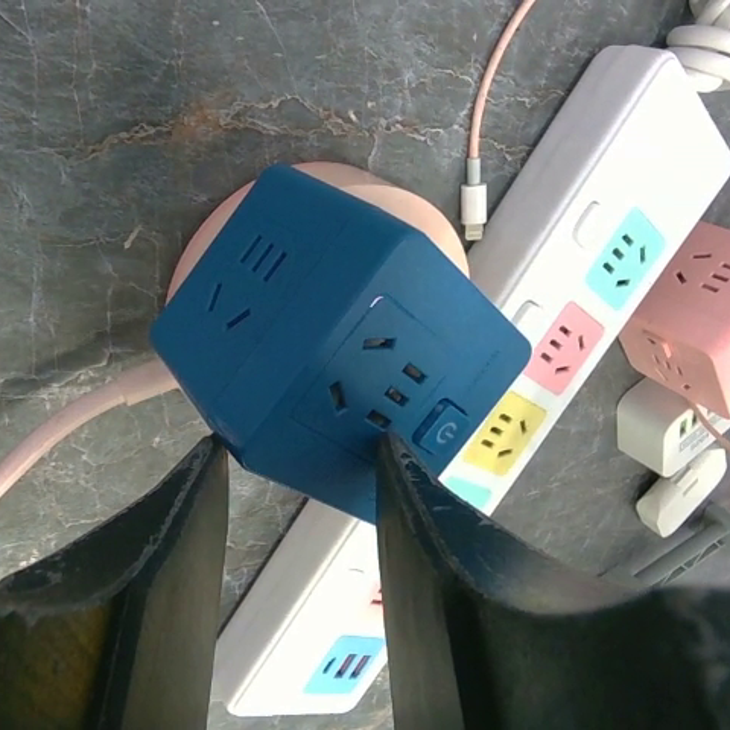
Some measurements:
> To close the gap between the blue cube socket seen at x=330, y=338 and the white power strip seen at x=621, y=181 by moving only the white power strip, which way should the arm slide it in the image, right or left?
A: right
B: left
B: left
> Dragging a cursor across the photo from the right edge to the left edge, which would it pass first, the white power strip or the blue cube socket?
A: the blue cube socket
B: the white power strip
B: the white power strip
> Would a camera move just long enough to touch the white power strip be too short to touch the blue cube socket?
A: no
B: yes
A: no
